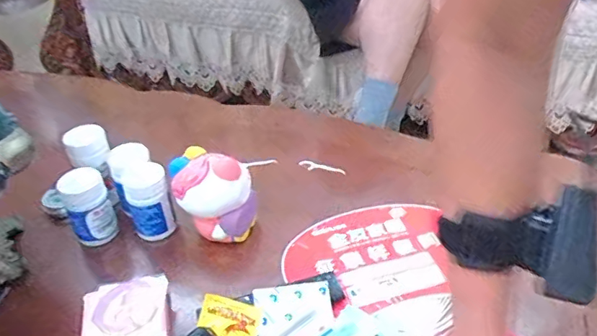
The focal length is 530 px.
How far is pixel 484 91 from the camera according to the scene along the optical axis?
0.992ft

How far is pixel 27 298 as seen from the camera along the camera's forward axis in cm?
64.6

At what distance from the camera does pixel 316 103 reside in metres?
1.617

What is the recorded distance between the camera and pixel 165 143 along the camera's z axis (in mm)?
1004

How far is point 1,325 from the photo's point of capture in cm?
61.7

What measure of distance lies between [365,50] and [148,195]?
2.356 ft

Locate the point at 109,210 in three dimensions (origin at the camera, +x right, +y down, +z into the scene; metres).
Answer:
(-0.239, 0.053, 0.668)

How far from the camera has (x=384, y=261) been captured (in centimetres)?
63.5

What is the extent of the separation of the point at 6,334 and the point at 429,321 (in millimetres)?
482

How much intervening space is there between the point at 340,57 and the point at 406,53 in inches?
13.01

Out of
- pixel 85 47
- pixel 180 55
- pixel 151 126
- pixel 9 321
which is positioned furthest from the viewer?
pixel 85 47

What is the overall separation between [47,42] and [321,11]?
1.130 meters

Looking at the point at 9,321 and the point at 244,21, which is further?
the point at 244,21

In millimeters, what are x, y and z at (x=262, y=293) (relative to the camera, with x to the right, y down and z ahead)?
(-38, 134, 563)

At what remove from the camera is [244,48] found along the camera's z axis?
170.9 centimetres

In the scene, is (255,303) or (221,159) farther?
(221,159)

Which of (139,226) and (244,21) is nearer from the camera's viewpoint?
(139,226)

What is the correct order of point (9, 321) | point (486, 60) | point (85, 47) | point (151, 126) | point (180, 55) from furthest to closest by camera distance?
1. point (85, 47)
2. point (180, 55)
3. point (151, 126)
4. point (9, 321)
5. point (486, 60)

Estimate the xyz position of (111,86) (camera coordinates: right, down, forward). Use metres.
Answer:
(-0.373, -0.163, 1.054)

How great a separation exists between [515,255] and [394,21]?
0.953 m

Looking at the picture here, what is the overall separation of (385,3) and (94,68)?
1.250 m

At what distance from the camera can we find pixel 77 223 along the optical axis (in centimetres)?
67.0

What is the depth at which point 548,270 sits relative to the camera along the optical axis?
324mm
